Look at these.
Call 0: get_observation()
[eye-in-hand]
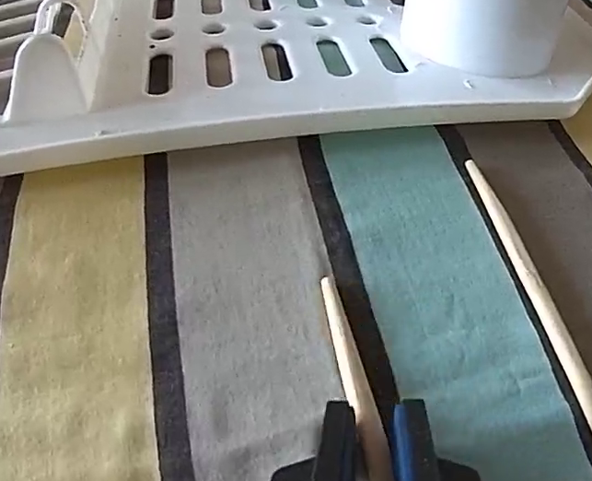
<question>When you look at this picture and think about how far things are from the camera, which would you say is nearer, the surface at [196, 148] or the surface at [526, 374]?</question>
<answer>surface at [526, 374]</answer>
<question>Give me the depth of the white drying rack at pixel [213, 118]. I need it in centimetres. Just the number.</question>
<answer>17</answer>
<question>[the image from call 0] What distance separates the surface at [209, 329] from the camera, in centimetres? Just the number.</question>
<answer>14</answer>
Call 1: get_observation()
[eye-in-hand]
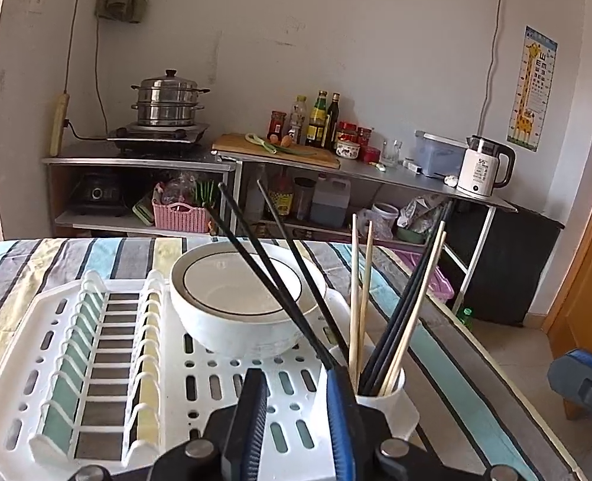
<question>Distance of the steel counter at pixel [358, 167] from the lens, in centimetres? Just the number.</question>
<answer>125</answer>
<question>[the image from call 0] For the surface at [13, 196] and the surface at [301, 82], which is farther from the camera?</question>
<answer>surface at [301, 82]</answer>
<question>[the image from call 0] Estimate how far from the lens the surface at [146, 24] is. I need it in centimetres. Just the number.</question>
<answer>22</answer>
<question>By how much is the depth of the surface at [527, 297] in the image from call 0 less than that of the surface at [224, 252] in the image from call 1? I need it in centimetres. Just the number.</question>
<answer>23</answer>
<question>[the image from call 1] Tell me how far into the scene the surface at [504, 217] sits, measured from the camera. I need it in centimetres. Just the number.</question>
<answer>146</answer>
